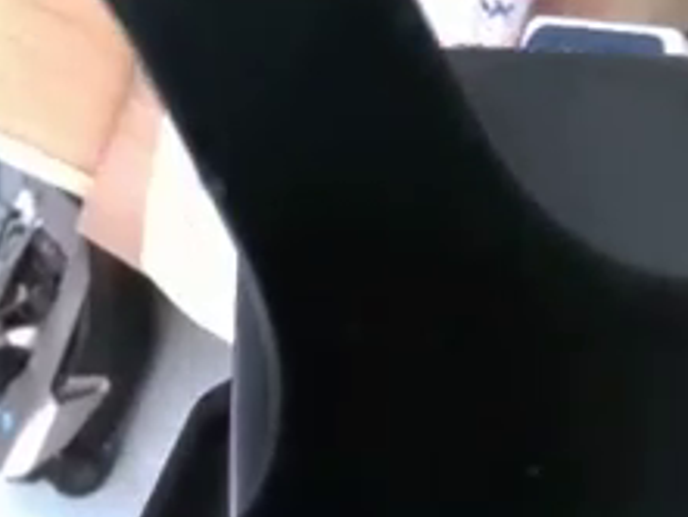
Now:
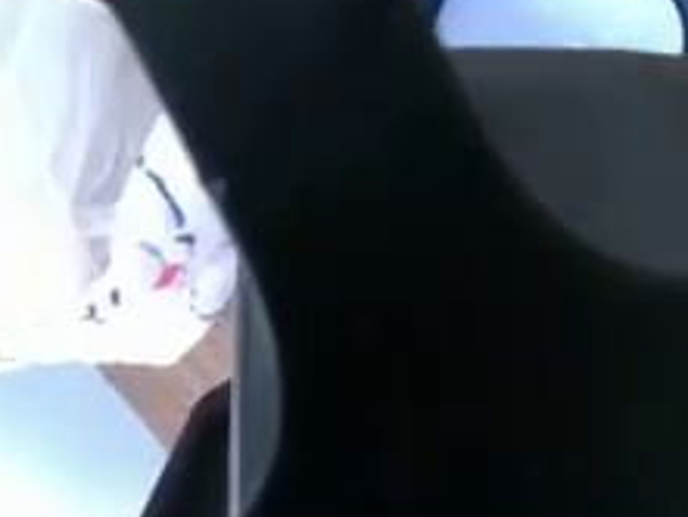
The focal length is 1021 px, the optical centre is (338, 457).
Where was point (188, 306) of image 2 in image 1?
hidden
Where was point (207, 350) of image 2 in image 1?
hidden
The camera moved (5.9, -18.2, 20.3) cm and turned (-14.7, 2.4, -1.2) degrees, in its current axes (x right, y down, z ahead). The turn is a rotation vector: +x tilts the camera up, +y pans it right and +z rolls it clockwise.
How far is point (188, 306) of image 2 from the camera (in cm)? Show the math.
Same point in image 1: hidden, so can't triangulate
Estimated depth: about 33.5 cm
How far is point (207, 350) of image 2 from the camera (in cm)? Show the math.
Same point in image 1: hidden, so can't triangulate
Estimated depth: about 35.5 cm
